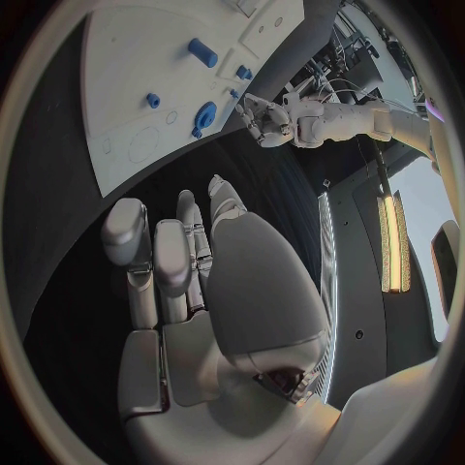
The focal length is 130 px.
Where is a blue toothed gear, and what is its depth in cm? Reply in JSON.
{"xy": [207, 113], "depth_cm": 25.1}
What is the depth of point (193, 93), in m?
0.182
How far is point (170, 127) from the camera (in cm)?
21.0
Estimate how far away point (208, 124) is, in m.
0.278
